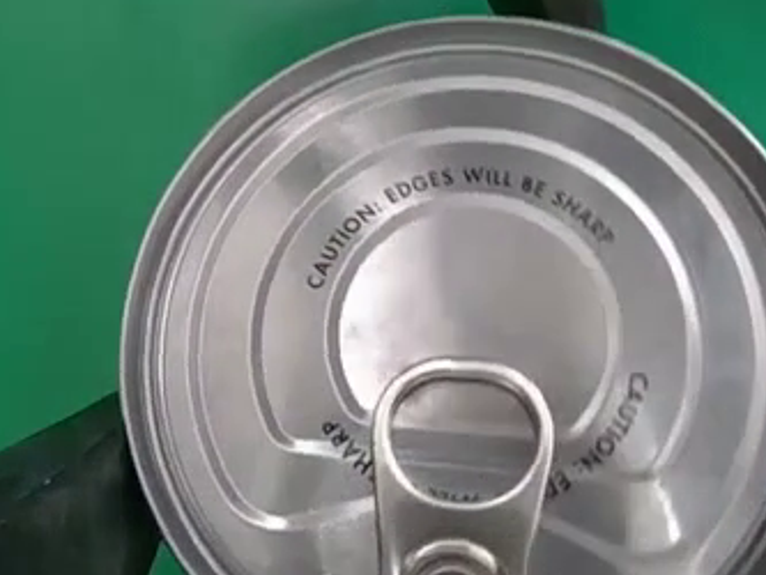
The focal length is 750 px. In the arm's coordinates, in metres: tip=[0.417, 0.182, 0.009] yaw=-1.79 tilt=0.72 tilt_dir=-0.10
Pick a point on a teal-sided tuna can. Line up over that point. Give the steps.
Teal-sided tuna can: pixel (484, 313)
Going straight down, the gripper lands at: (486, 418)
Offset right in the image ≈ 0.000 m
Offset up in the image ≈ 0.009 m
Image right, in the arm's axes = (cos(yaw), sin(yaw)) = (cos(-1.79), sin(-1.79)) = (-0.217, -0.976)
Image up, in the arm's axes = (-sin(yaw), cos(yaw)) = (0.976, -0.217)
Move = offset right * image right + offset up * image up = 0.000 * (-0.217, -0.976) + 0.009 * (0.976, -0.217) = (0.009, -0.002) m
Goal = tip + move = (0.417, 0.182) + (0.009, -0.002) = (0.426, 0.180) m
Distance to move = sqrt(0.009^2 + (-0.002)^2) = 0.009 m
Lined up already (within 0.02 m)? 0.009 < 0.02, so yes
